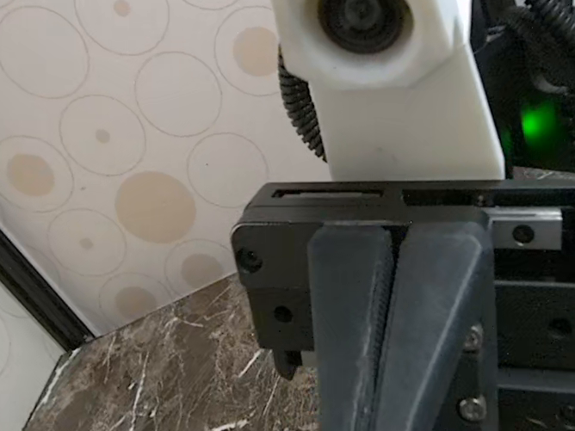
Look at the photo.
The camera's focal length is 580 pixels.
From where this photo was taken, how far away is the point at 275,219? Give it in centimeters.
16.0
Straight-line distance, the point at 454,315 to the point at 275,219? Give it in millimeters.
57
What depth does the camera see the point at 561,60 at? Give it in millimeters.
221
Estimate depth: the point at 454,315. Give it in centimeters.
12.4
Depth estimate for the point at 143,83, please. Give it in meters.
0.722
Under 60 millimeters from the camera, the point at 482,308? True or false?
false
